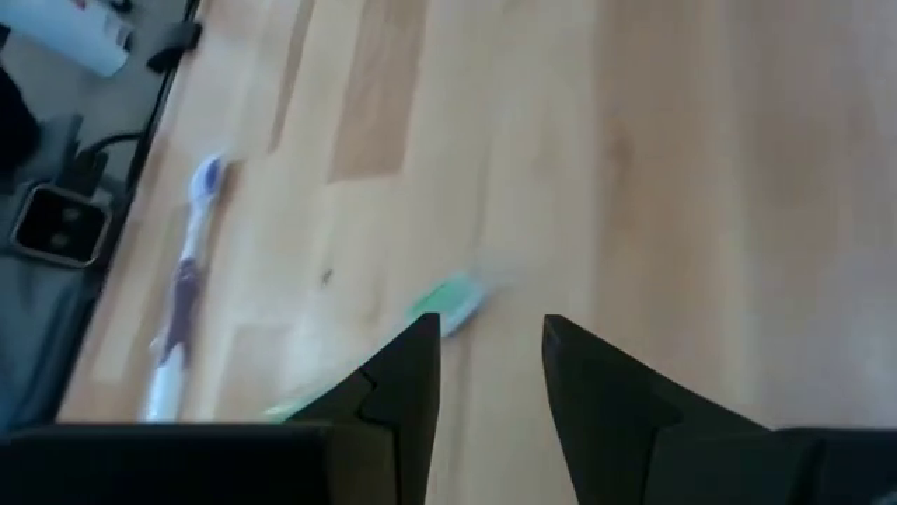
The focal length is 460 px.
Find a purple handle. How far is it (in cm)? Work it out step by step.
Pixel: (185, 293)
Endpoints: (177, 345), (192, 258)
Apparent size = sqrt((192 - 177)^2 + (345 - 258)^2) = 88 px
Actual size: about 4.9 cm
Depth = focal length * actual size / apparent size = 460 * 4.9 / 88 = 25.6 cm
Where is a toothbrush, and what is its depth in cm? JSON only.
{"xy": [170, 373], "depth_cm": 23.0}
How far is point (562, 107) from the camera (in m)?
0.18
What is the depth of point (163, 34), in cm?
36.8
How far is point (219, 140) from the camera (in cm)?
29.3
